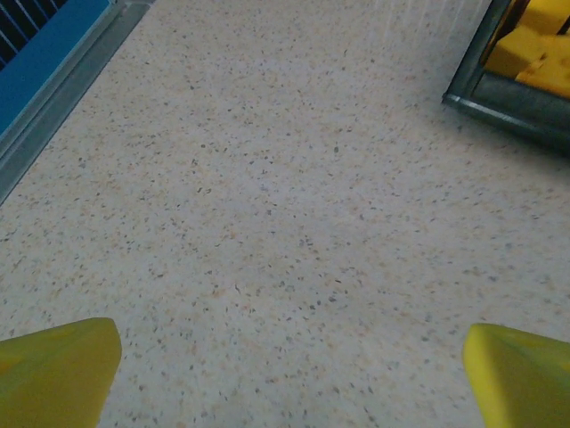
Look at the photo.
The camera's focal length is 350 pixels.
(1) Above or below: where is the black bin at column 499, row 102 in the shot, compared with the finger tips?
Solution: In the shot, the black bin at column 499, row 102 is above the finger tips.
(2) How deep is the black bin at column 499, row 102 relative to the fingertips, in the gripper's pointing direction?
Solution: Projected onto the approach axis, the distance from the fingertips to the black bin at column 499, row 102 comes to 16.3 centimeters.
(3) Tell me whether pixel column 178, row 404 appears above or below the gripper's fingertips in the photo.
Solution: In the photo, pixel column 178, row 404 is below the gripper's fingertips.
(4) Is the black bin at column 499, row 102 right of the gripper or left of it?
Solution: The side of the gripper that the black bin at column 499, row 102 is on is the right.
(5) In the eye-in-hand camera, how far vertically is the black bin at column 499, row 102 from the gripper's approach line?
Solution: To bring the jaws onto the black bin at column 499, row 102 vertically in the wrist view, the gripper should travel 3.6 centimeters up.
